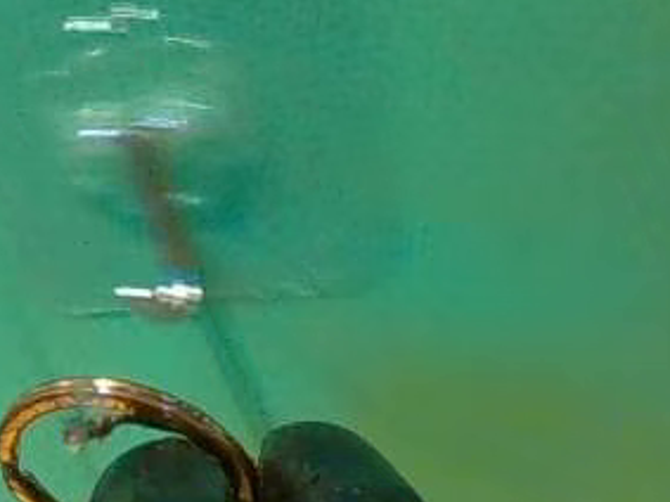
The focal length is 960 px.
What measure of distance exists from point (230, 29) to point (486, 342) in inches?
2.25

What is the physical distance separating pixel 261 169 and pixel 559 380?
53mm

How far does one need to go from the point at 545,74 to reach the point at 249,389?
0.06 m

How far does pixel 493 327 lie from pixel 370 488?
6.4 cm

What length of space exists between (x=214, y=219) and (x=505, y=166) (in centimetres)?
3.9

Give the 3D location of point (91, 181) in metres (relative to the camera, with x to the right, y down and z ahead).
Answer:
(-0.035, -0.010, 0.134)

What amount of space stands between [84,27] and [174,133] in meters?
0.02

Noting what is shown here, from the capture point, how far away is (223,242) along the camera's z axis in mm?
137

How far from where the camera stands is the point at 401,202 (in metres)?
0.13

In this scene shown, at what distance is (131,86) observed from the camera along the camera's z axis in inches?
4.98

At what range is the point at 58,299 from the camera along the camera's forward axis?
0.475 feet

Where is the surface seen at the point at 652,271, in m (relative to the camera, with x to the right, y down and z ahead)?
(0.041, 0.003, 0.133)

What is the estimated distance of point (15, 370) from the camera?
15.2 centimetres

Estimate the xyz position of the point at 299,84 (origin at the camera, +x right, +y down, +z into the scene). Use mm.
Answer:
(-5, -21, 125)

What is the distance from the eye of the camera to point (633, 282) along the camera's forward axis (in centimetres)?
13.4

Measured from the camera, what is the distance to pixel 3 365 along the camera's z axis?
0.500ft

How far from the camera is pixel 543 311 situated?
5.45 inches

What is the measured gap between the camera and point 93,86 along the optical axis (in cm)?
12.7
